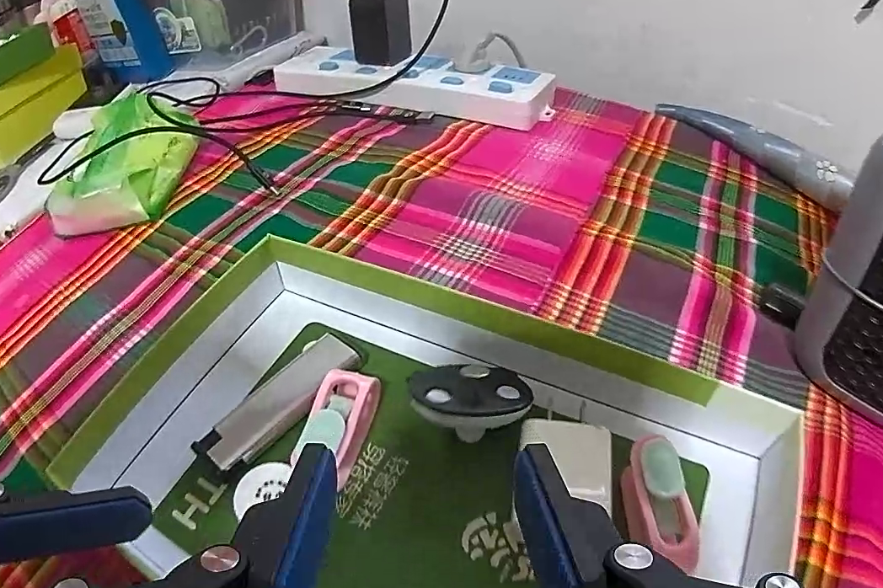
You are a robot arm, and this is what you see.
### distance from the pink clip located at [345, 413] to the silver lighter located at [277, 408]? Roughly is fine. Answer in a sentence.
They're about 3 centimetres apart.

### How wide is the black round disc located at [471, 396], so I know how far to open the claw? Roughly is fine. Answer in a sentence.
That'd be about 3 centimetres.

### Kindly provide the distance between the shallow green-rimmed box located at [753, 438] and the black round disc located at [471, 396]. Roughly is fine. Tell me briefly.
About 11 centimetres.

